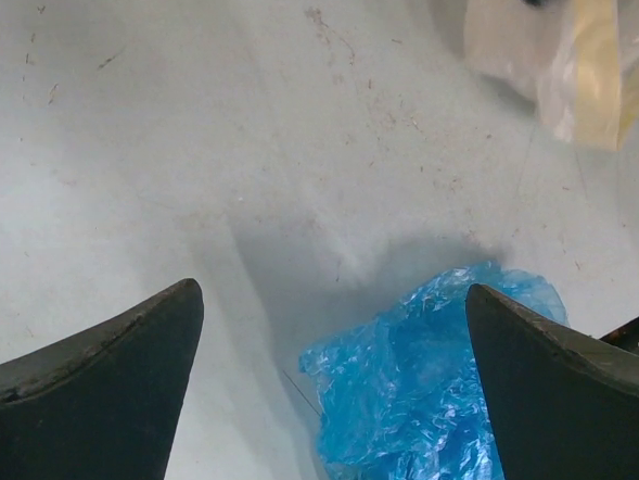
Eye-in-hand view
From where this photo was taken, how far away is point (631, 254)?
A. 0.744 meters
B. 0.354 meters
B
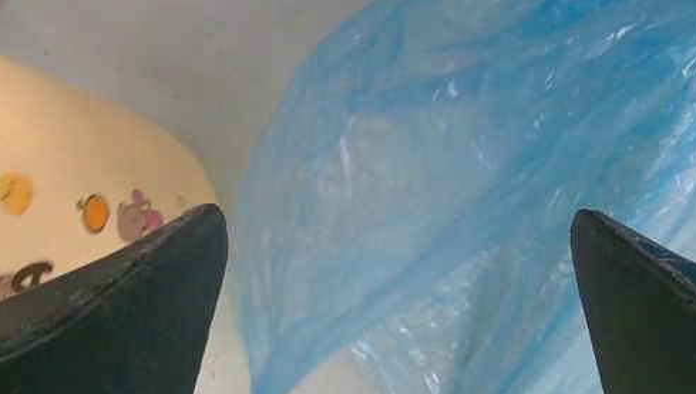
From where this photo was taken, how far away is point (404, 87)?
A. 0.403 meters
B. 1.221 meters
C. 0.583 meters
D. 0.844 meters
A
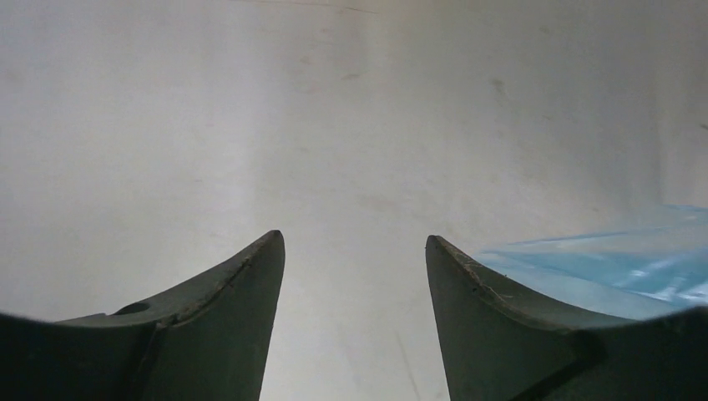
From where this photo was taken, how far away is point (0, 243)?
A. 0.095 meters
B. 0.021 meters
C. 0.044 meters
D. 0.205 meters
D
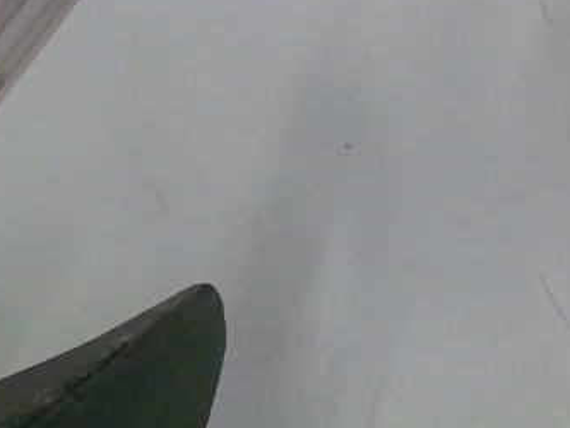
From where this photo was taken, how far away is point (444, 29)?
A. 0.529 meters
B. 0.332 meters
B
